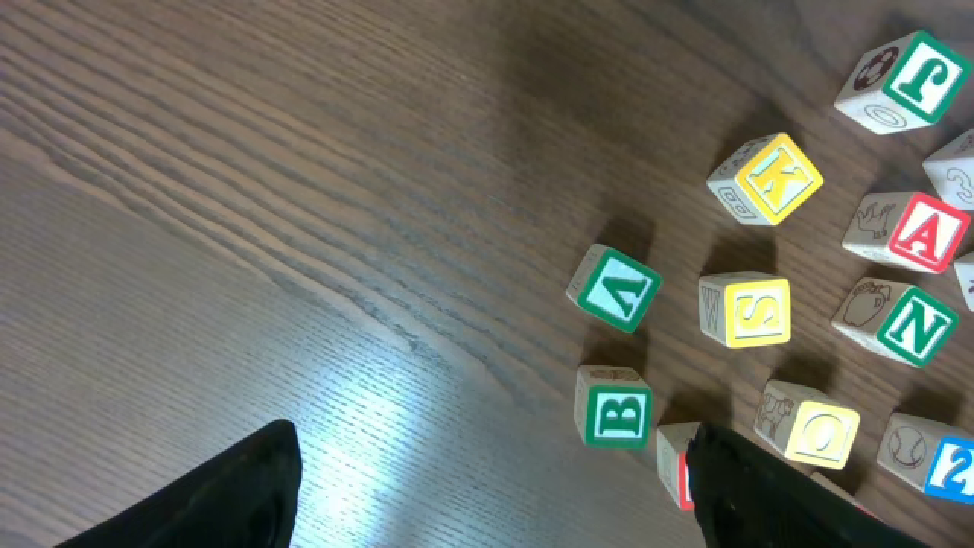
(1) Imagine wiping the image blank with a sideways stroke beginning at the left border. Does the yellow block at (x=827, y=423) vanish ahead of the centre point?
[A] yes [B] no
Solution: B
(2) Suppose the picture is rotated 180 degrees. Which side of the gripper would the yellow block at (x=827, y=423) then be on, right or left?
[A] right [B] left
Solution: B
